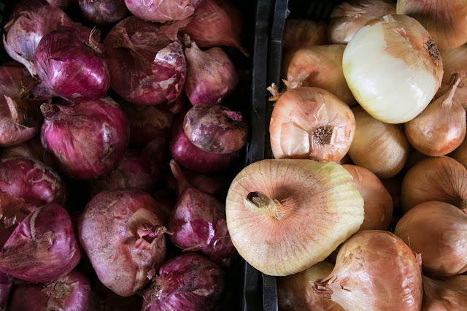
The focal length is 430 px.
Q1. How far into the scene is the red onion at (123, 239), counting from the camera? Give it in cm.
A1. 37.6 centimetres.

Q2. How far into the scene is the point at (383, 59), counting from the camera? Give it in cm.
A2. 35.9 centimetres.

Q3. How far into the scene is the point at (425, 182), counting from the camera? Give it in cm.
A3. 40.4 centimetres.

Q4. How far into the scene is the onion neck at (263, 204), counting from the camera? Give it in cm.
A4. 30.9 centimetres.

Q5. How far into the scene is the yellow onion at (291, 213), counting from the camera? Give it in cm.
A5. 33.8 centimetres.

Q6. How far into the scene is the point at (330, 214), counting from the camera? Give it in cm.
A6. 33.6 centimetres.

